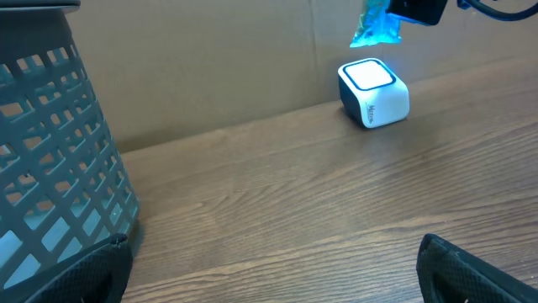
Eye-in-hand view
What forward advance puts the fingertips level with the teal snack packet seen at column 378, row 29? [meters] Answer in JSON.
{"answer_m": 0.365}
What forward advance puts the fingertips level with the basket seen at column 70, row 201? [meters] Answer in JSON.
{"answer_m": 0.114}
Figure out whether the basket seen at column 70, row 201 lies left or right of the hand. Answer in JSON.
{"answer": "left"}
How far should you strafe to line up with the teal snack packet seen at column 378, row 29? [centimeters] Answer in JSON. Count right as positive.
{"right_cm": 15.8}
